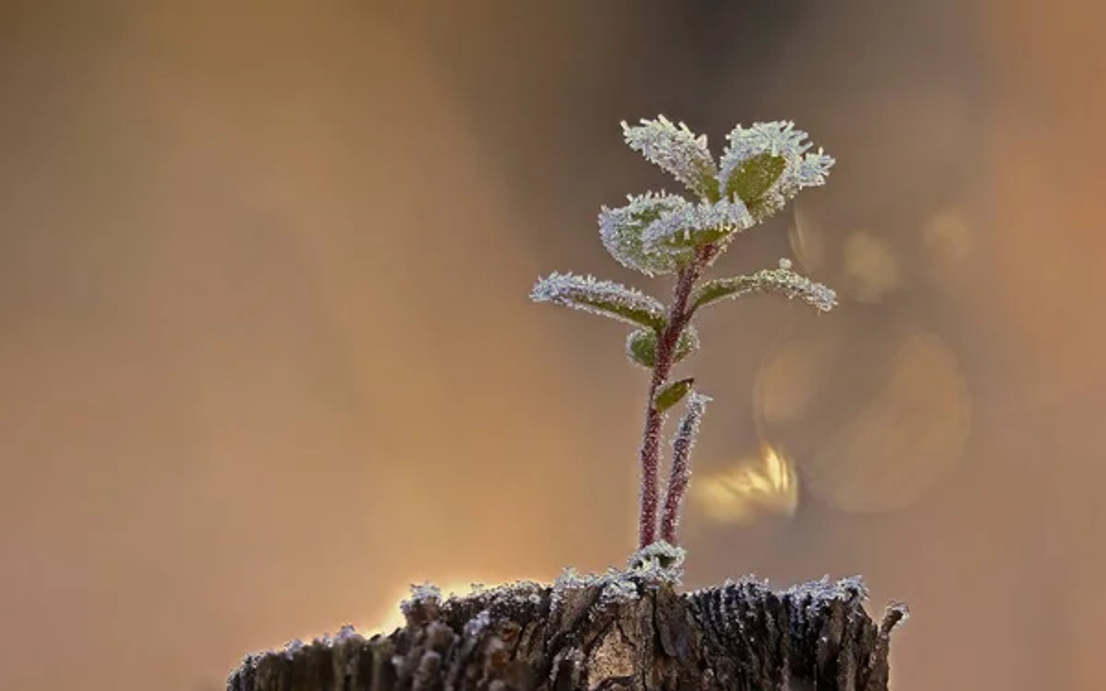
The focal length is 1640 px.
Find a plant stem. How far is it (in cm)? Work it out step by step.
Location: (657, 382)
Opposite edges: (638, 544), (701, 249)
Size in pixels = sqrt((701 - 638)**2 + (544 - 249)**2) = 302 px
Physical size ~ 2.9 cm
Depth = focal length * physical size / size in pixels = 1640 * 2.9 / 302 = 15.7 cm
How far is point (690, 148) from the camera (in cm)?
15.7
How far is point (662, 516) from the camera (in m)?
0.15
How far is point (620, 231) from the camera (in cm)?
15.7
